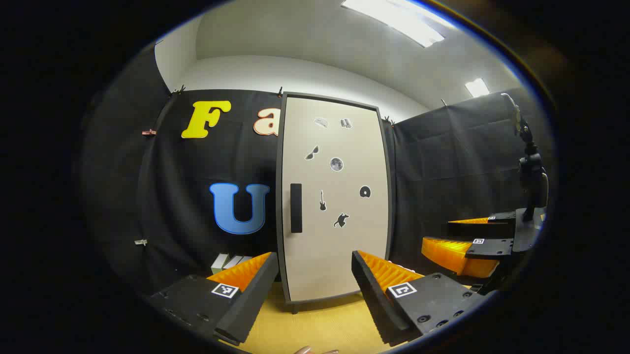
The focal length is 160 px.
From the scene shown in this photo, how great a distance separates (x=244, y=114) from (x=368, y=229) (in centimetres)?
97.0

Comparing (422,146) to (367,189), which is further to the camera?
(422,146)

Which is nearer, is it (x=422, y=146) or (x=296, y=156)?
(x=296, y=156)

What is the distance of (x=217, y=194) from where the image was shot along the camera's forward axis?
0.728 m

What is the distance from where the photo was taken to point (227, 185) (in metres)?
0.757

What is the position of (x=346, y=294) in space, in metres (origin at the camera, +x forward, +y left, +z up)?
(0.422, -0.125, -0.486)

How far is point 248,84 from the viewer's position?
926 mm

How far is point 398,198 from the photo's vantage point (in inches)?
46.29

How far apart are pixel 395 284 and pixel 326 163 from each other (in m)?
0.424

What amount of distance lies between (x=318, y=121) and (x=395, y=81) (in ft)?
6.682

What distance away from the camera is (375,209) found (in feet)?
1.594

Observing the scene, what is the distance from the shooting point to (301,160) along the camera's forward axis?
45.8 cm

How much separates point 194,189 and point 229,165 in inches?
9.95

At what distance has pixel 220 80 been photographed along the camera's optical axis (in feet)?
2.752

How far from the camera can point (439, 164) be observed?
34.54 inches

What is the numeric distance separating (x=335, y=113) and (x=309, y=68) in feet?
3.964

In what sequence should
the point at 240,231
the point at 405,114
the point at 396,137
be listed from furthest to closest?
the point at 405,114, the point at 396,137, the point at 240,231

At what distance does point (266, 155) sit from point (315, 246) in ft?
2.112

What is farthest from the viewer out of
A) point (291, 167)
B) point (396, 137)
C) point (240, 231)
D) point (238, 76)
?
point (396, 137)

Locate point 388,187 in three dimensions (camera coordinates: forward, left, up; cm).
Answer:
(51.0, -26.5, -3.3)

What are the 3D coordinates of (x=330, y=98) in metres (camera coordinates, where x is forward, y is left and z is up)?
(0.529, -0.066, 0.349)

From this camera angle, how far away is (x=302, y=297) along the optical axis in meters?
0.391

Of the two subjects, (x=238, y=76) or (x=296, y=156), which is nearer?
(x=296, y=156)
